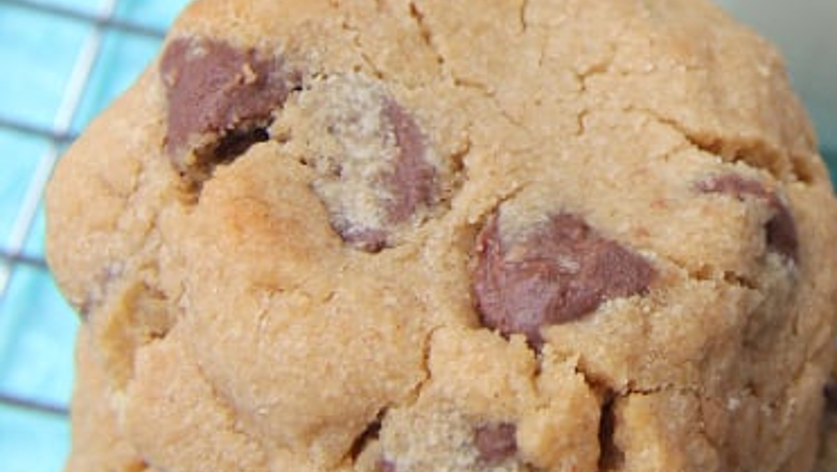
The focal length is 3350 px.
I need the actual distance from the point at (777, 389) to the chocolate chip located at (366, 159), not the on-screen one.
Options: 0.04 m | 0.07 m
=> 0.04 m
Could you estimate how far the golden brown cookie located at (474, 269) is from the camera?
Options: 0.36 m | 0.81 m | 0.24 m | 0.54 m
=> 0.24 m
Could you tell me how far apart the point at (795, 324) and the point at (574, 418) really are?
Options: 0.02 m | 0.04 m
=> 0.02 m
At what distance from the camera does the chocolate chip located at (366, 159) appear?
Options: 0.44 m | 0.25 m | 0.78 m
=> 0.25 m
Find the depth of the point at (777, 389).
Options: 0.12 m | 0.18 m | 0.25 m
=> 0.25 m
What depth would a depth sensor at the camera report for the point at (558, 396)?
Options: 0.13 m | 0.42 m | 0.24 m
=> 0.24 m
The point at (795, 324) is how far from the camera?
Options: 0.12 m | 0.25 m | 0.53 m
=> 0.25 m
